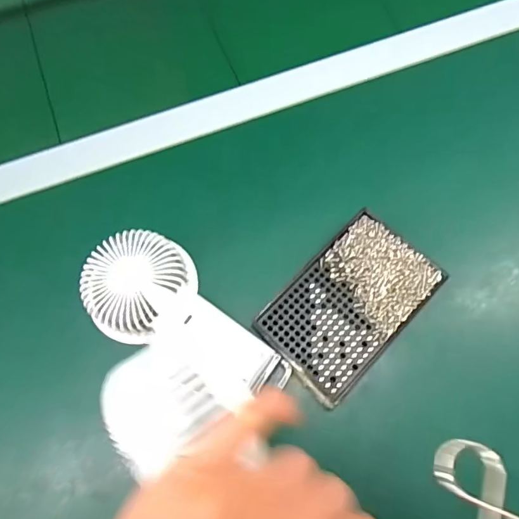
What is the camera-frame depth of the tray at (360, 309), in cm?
35.5
